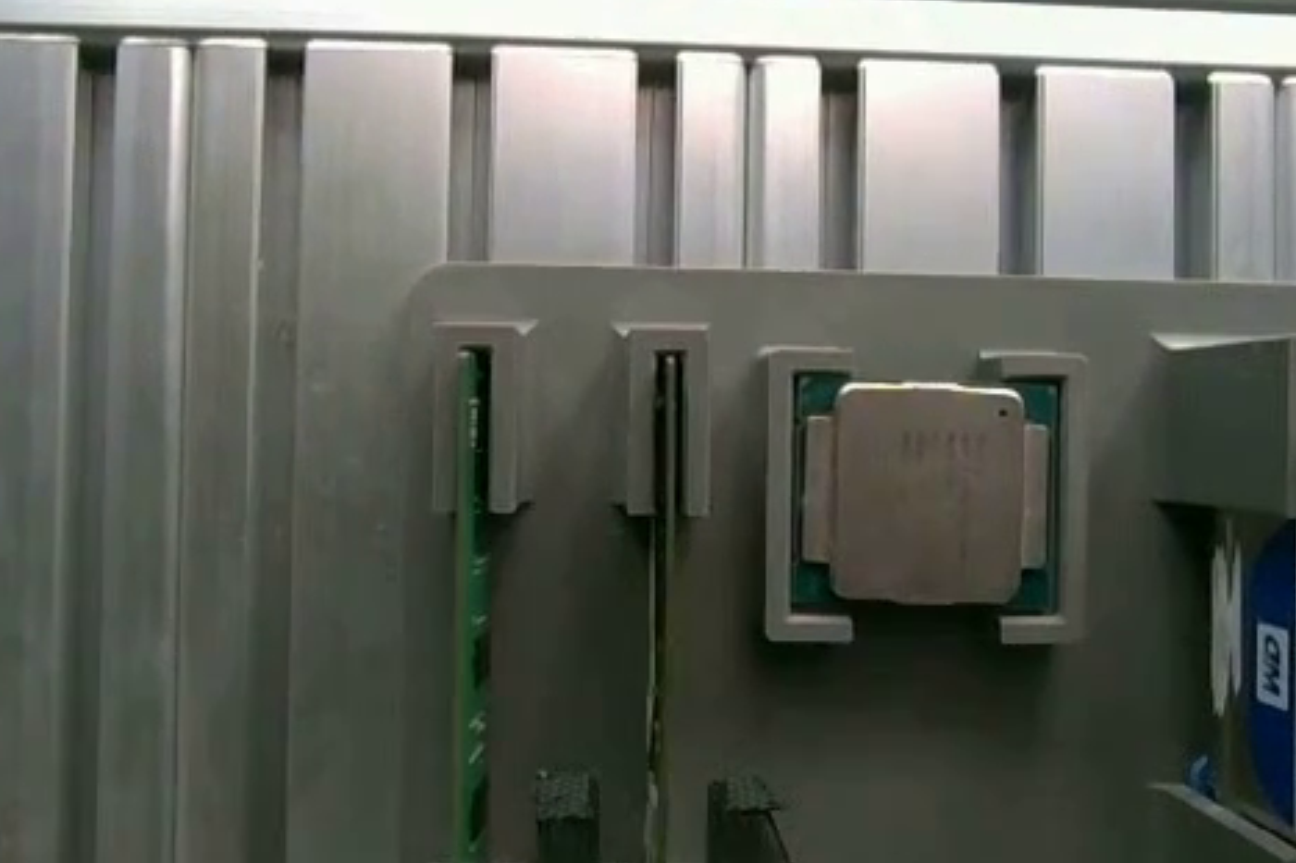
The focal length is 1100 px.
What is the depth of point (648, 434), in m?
0.20
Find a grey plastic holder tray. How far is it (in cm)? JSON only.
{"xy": [964, 772], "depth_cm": 22.8}
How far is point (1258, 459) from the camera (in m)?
0.20
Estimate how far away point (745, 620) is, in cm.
22.6
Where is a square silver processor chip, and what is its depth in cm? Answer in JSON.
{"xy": [925, 456], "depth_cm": 21.4}
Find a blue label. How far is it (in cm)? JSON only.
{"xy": [1272, 586], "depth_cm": 20.5}
